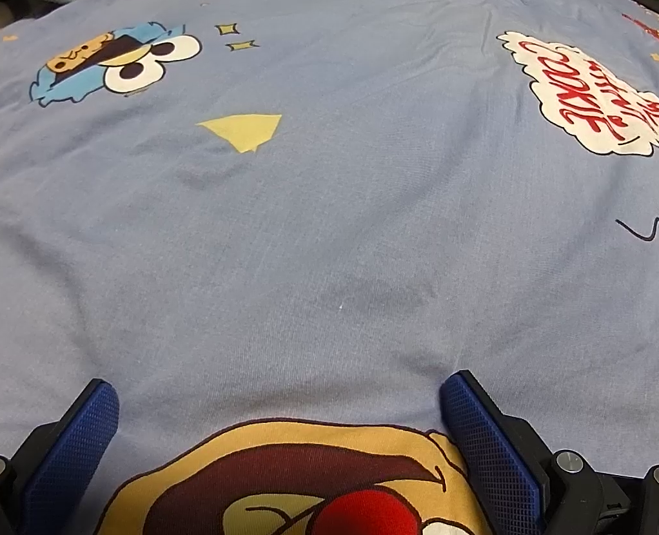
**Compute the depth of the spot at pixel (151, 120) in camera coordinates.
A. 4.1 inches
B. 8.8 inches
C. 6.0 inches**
C

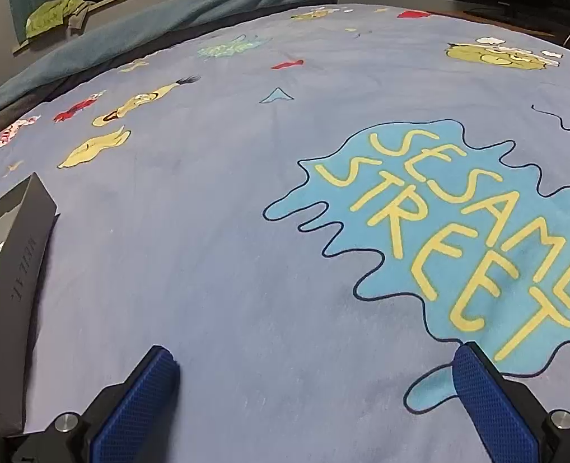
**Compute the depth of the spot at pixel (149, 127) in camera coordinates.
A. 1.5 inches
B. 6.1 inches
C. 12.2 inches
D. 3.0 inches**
C

